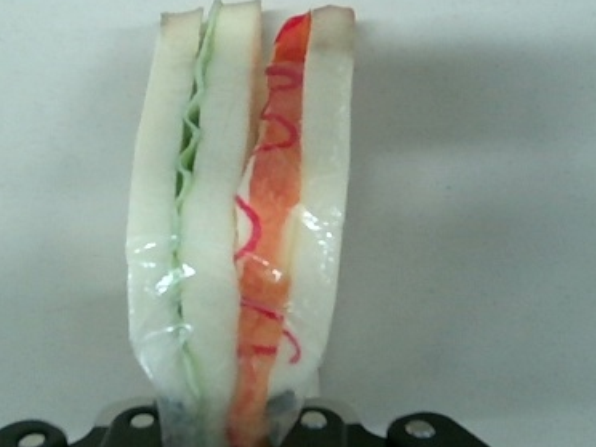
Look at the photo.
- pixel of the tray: tray not visible
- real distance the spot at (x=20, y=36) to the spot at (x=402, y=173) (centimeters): 12
